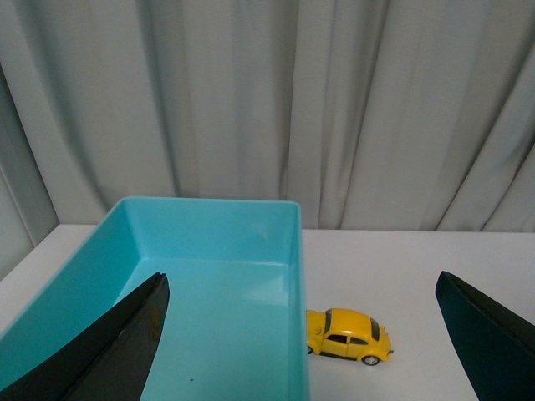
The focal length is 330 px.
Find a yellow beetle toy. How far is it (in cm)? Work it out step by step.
Pixel: (347, 335)
Opposite edges: (344, 357), (354, 311)
Size in the image = √((354 − 344)² + (357 − 311)²) = 47 px
True size ≈ 5.0 cm
Distance = focal length × true size ÷ size in the image = 330 × 5.0 ÷ 47 = 35.1 cm
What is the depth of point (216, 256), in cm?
47.9
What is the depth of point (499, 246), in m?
0.526
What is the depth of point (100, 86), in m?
0.437
